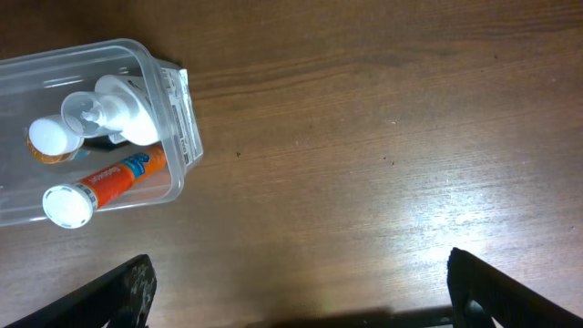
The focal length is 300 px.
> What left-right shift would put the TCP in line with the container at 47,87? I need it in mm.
274 mm left
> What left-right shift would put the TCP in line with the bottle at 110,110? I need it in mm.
127 mm left
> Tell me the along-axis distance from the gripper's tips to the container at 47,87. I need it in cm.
26.2 cm
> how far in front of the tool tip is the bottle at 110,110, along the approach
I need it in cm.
13.1 cm
